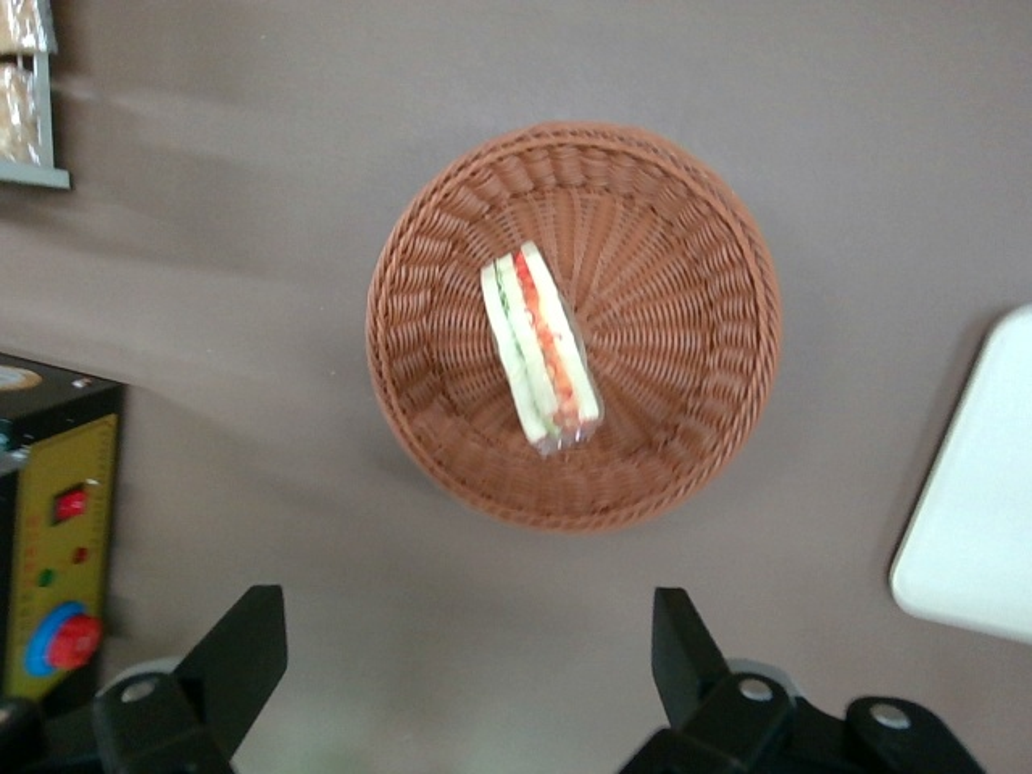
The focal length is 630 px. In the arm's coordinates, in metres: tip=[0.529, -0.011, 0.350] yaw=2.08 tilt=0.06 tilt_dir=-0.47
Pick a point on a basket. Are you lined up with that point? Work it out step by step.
Basket: pixel (678, 242)
Where the gripper would land: (517, 405)
Error right in the image ≈ 0.115 m
Error up in the image ≈ 0.102 m
Image right, in the arm's axes = (cos(yaw), sin(yaw)) = (cos(2.08), sin(2.08)) = (-0.487, 0.873)
Image up, in the arm's axes = (-sin(yaw), cos(yaw)) = (-0.873, -0.487)
Move = error right × image right + error up × image up = 0.115 × (-0.487, 0.873) + 0.102 × (-0.873, -0.487) = (-0.145, 0.051) m
Target = tip + move = (0.529, -0.011) + (-0.145, 0.051) = (0.384, 0.040) m
Distance to move = √((-0.145)² + 0.051²) = 0.154 m
Lined up (within 0.02 m)? 0.154 ≥ 0.02, so no
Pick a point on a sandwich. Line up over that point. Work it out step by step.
Sandwich: pixel (539, 357)
Where the gripper would land: (517, 405)
Error right in the image ≈ 0.013 m
Error up in the image ≈ 0.028 m
Image right, in the arm's axes = (cos(yaw), sin(yaw)) = (cos(2.08), sin(2.08)) = (-0.487, 0.873)
Image up, in the arm's axes = (-sin(yaw), cos(yaw)) = (-0.873, -0.487)
Move = error right × image right + error up × image up = 0.013 × (-0.487, 0.873) + 0.028 × (-0.873, -0.487) = (-0.031, -0.002) m
Target = tip + move = (0.529, -0.011) + (-0.031, -0.002) = (0.498, -0.013) m
Distance to move = √((-0.031)² + (-0.002)²) = 0.031 m
Lined up before the move (within 0.02 m)? 0.031 ≥ 0.02, so no
